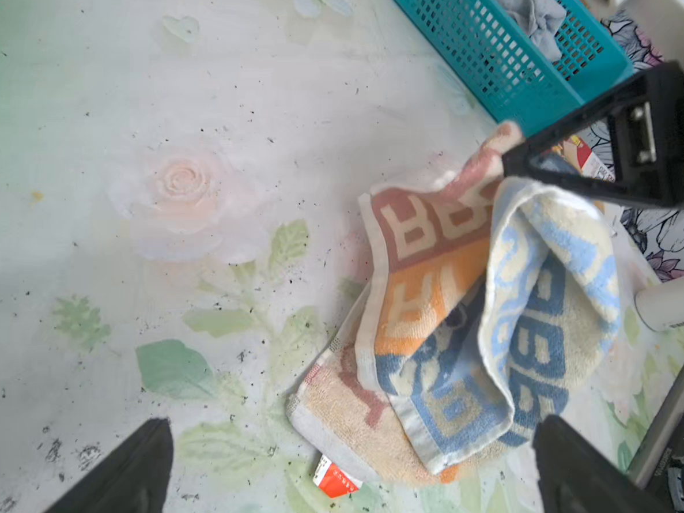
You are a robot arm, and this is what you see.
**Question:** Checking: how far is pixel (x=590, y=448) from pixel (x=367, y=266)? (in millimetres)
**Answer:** 264 mm

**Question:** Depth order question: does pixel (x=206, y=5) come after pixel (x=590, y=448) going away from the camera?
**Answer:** Yes

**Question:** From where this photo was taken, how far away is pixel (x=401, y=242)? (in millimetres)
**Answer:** 269 mm

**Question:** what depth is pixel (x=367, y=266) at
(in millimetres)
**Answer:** 341 mm

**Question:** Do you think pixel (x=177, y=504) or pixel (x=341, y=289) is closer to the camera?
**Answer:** Pixel (x=177, y=504)

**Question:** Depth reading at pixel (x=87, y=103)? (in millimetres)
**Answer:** 288 mm

